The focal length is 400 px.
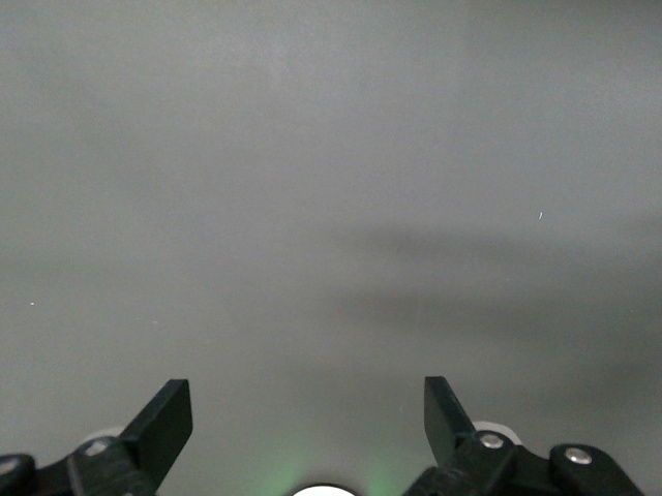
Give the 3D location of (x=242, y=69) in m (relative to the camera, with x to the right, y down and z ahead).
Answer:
(-0.109, -0.218, 0.475)

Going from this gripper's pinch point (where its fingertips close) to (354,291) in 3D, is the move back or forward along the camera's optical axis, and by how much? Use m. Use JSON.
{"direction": "forward", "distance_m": 0.384}

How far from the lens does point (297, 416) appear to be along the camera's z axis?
0.614 m

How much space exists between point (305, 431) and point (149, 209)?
40.2cm

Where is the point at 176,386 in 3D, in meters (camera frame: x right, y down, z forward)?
(-0.056, 0.048, 0.142)

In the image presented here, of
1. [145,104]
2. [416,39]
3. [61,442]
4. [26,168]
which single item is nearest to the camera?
[416,39]

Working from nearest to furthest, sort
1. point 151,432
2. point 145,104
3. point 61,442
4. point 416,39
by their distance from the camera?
point 151,432
point 416,39
point 145,104
point 61,442

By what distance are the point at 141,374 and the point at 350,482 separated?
0.372 meters

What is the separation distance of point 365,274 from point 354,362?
136 millimetres

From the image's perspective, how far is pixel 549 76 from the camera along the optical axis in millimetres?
455

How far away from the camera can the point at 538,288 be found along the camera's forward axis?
1.737 ft

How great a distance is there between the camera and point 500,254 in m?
0.519

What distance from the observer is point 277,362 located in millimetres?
588

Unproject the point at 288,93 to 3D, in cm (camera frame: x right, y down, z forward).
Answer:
(-5.5, -19.1, 47.9)

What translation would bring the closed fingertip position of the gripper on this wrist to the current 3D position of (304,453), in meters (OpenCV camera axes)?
(-0.037, 0.256, 0.468)

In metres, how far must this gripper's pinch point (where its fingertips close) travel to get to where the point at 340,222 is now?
0.371

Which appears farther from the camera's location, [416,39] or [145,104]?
[145,104]

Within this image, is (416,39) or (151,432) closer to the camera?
(151,432)

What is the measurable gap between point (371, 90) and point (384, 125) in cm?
4.3

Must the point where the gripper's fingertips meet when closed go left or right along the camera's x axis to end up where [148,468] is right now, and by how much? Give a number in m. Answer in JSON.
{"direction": "left", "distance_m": 0.046}

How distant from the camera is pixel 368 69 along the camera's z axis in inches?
18.33

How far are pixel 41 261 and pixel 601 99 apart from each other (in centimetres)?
75.7

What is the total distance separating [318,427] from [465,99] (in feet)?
1.662

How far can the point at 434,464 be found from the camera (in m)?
0.622

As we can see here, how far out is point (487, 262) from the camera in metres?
0.523

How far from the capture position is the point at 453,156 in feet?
1.599

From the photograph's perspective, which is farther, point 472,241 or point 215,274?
point 215,274
